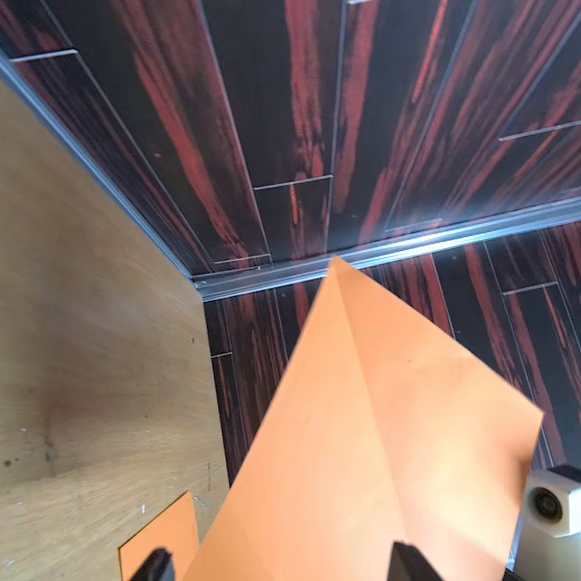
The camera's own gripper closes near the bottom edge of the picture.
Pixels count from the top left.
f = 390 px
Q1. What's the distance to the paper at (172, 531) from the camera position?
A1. It's 42.9 cm away.

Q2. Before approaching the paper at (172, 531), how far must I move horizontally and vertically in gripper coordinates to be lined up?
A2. You'd move 11.5 cm left and 27.8 cm down.

